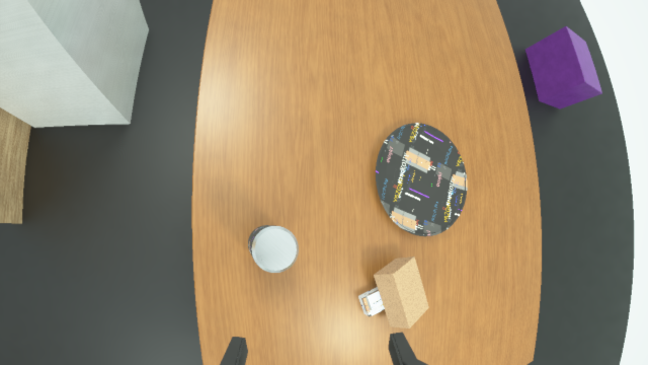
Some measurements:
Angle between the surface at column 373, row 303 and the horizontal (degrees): 0
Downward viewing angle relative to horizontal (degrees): 71
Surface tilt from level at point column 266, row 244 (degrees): 0
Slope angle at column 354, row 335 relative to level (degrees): 0
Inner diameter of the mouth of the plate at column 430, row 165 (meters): 0.235
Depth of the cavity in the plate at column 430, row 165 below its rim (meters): 0.013
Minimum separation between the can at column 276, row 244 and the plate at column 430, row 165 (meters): 0.197
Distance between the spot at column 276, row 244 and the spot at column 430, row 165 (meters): 0.400
